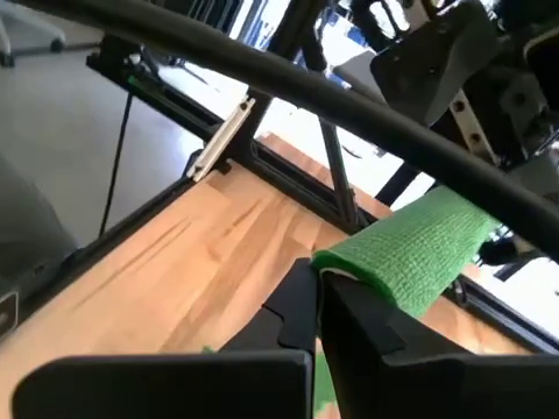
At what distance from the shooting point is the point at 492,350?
569 mm

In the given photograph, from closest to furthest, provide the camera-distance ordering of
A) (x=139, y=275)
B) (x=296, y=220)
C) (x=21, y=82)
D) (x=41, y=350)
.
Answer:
1. (x=41, y=350)
2. (x=139, y=275)
3. (x=296, y=220)
4. (x=21, y=82)

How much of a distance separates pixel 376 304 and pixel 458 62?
154 millimetres

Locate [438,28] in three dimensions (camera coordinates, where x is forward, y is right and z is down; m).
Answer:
(0.179, 0.077, -0.087)

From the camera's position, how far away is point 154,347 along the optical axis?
327 mm

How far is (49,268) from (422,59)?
338 millimetres

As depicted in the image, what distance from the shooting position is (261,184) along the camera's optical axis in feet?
2.037

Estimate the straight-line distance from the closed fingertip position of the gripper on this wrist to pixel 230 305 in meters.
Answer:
0.312

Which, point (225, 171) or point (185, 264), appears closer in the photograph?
point (185, 264)

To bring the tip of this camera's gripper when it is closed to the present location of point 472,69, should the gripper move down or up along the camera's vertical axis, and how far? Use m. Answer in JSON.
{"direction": "up", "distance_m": 0.088}

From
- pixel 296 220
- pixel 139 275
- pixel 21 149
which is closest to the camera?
pixel 139 275

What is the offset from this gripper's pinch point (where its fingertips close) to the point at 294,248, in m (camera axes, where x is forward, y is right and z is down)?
(0.423, 0.008, 0.036)

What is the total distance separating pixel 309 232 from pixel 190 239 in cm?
20.0

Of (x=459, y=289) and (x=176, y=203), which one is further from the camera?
(x=459, y=289)

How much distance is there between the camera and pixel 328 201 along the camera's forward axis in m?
0.624

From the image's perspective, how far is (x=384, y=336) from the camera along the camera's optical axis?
63 millimetres

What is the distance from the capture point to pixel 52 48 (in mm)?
2194

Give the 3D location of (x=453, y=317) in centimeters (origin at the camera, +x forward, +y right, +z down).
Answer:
(59.1, 27.7, 17.1)

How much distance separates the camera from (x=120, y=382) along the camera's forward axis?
1.40 inches

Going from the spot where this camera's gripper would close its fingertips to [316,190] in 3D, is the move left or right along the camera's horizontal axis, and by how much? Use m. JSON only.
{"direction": "right", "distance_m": 0.050}

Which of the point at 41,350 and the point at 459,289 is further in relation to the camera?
the point at 459,289

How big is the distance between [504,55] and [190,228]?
0.368 m

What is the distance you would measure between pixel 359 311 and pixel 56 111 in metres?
2.085

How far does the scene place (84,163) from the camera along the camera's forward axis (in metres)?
1.612

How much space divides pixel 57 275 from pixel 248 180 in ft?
1.081

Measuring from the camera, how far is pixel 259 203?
57.8 centimetres

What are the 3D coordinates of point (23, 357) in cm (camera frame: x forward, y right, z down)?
(27.4, -18.6, 10.8)
